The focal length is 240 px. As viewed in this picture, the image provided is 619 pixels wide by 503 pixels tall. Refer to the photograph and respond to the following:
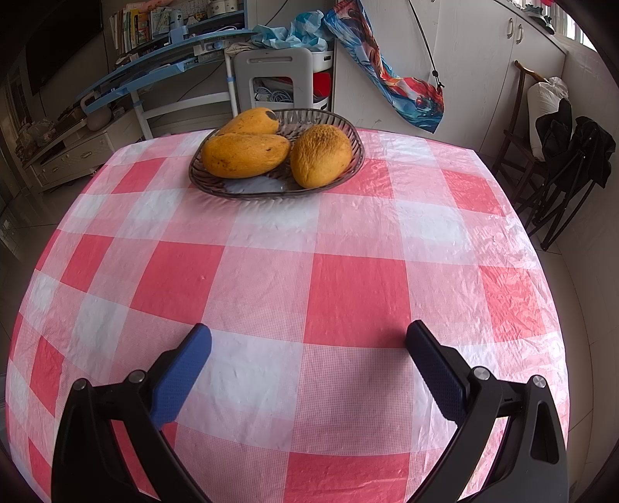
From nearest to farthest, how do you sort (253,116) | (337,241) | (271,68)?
(337,241)
(253,116)
(271,68)

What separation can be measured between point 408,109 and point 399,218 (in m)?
0.914

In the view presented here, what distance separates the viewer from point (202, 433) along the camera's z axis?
0.081 meters

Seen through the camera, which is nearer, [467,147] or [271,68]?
[271,68]

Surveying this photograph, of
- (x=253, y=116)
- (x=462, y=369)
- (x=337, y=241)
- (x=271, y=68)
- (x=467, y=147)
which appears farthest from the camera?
(x=467, y=147)

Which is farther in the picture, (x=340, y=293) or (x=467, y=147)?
(x=467, y=147)

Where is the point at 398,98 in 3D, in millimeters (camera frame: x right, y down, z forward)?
(352, -638, 738)

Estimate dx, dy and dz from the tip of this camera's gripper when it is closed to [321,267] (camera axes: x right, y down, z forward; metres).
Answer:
(0.006, -0.032, 0.004)

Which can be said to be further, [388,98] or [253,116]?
[388,98]

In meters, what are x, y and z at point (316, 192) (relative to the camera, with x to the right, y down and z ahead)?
(0.005, -0.046, 0.157)

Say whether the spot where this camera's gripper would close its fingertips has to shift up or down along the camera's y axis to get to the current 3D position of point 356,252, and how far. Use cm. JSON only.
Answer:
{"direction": "up", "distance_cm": 4.0}

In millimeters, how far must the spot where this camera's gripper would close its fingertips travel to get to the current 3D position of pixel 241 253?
59

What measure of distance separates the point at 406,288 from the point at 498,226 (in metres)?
0.114

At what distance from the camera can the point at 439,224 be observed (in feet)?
0.495

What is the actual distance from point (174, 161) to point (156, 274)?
13.9 cm

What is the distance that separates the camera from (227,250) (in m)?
0.141

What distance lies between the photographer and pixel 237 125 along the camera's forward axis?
176 millimetres

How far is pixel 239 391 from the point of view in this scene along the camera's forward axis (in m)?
0.095

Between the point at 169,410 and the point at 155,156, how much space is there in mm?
261

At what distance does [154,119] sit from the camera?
3.405 ft

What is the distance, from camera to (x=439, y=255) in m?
0.136

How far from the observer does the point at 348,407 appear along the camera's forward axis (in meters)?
0.091

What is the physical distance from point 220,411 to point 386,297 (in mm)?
102

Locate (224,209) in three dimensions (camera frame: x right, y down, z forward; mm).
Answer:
(-61, -36, 161)

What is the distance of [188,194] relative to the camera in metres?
0.172

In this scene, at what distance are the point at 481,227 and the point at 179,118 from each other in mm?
1546

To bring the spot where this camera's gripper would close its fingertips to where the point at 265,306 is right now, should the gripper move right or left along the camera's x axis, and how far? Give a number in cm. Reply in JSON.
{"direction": "left", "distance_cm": 2.4}
